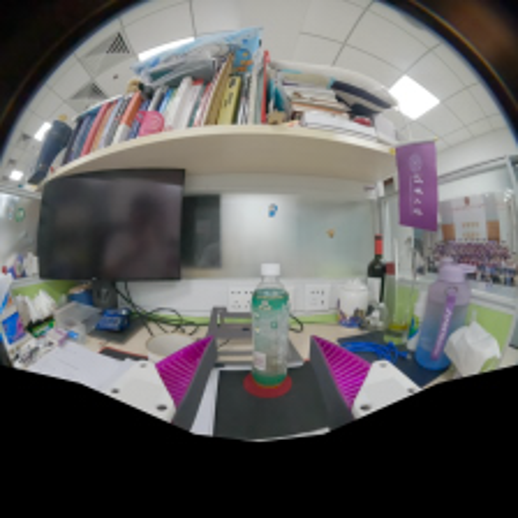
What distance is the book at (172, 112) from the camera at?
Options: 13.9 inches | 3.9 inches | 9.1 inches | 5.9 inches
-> 13.9 inches
